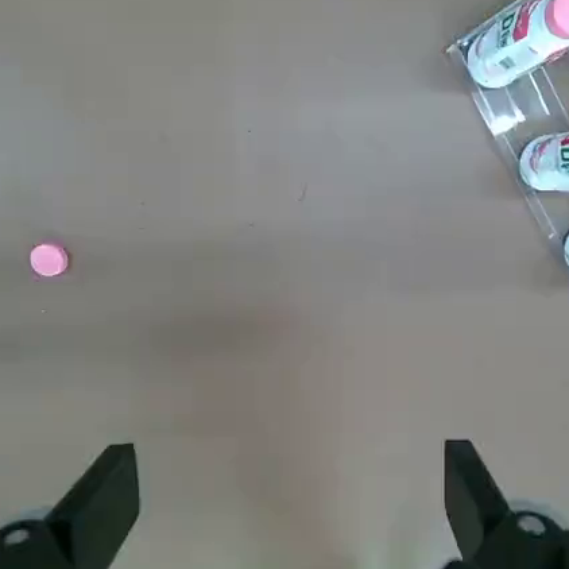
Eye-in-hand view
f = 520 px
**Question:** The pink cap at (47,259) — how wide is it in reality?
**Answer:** 46 millimetres

